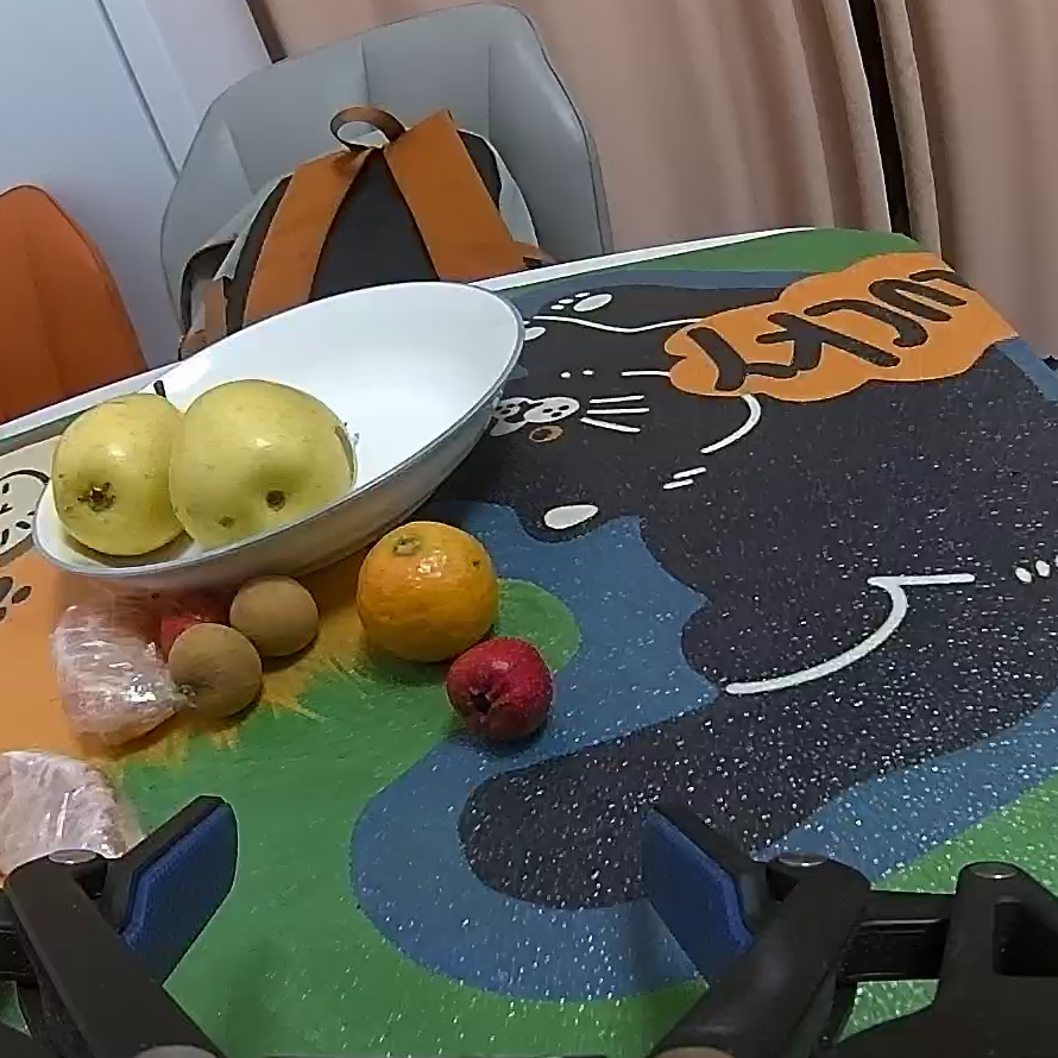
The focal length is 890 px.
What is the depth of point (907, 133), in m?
1.191
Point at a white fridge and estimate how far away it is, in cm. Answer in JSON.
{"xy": [31, 6], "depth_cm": 86.5}
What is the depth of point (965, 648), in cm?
18.8
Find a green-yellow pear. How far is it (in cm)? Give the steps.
Location: (263, 457)
Edges: (170, 482), (341, 425)
Size in the image = √((341 - 170)² + (482 - 425)²) = 180 px
True size ≈ 5.6 cm
Depth = focal length · true size / size in the image = 890 · 5.6 / 180 = 27.7 cm
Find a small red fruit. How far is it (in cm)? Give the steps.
Location: (501, 681)
Edges: (478, 643), (524, 736)
Size in the image = √((524 - 478)² + (736 - 643)²) = 104 px
True size ≈ 2.5 cm
Depth = focal length · true size / size in the image = 890 · 2.5 / 104 = 21.4 cm
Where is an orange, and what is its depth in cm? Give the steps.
Location: (427, 580)
Edges: (357, 591), (497, 591)
Size in the image = 497 - 357 = 140 px
True size ≈ 3.7 cm
Depth = focal length · true size / size in the image = 890 · 3.7 / 140 = 23.5 cm
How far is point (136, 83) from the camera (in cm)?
94.3
